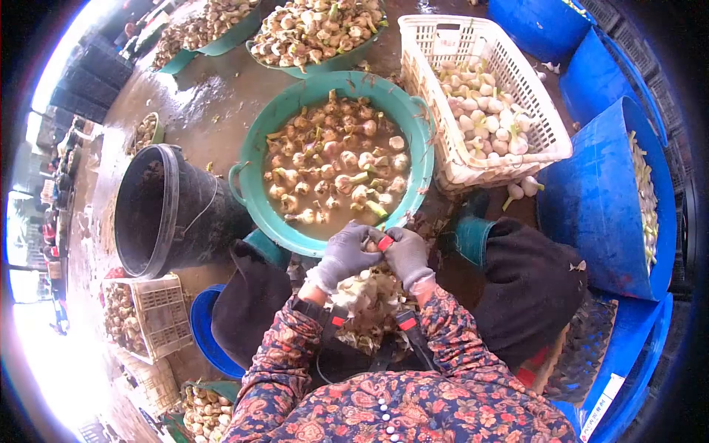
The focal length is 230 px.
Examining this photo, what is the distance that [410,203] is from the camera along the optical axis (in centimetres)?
52.7

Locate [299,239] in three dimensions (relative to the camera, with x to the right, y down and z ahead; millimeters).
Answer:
(-136, 21, 551)

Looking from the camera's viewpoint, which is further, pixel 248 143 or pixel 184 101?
pixel 184 101

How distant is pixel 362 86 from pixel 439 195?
1.329 ft

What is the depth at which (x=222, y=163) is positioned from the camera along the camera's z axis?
2.517 feet

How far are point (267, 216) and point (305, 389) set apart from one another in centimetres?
42.9

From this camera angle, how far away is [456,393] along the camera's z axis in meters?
0.178

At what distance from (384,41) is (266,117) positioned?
60.8 cm

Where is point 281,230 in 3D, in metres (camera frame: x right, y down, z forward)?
(-0.185, 0.000, 0.553)

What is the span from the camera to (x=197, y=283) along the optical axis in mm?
788

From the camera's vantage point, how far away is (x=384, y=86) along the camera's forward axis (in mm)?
534

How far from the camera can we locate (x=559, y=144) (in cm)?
37.3

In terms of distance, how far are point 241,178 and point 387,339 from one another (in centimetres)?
57.9

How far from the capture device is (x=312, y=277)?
360 millimetres

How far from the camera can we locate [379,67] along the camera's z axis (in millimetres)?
716

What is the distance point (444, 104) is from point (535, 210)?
50.8cm

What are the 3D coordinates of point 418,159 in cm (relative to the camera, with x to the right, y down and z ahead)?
(16.1, -18.1, 54.5)

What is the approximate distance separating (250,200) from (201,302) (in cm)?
30.9

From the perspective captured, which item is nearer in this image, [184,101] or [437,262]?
[437,262]

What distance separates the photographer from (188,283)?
787 mm
